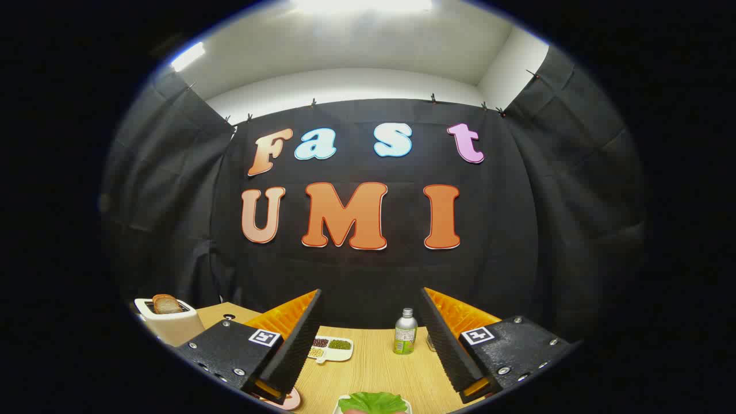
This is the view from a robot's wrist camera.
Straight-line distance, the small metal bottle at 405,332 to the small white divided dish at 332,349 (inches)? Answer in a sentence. Measured in 3D, the distance from the small metal bottle at 405,332 to the small white divided dish at 332,349 is 9.3 inches.
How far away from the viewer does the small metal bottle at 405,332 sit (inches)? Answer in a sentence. The picture puts the small metal bottle at 405,332 at a depth of 15.9 inches.
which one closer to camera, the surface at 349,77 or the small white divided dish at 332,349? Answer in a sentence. Of the surface at 349,77 and the small white divided dish at 332,349, the one in front from the camera's view is the small white divided dish at 332,349.
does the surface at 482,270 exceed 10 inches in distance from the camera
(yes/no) yes
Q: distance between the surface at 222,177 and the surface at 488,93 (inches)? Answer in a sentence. The estimated distance from the surface at 488,93 to the surface at 222,177 is 89.5 inches.
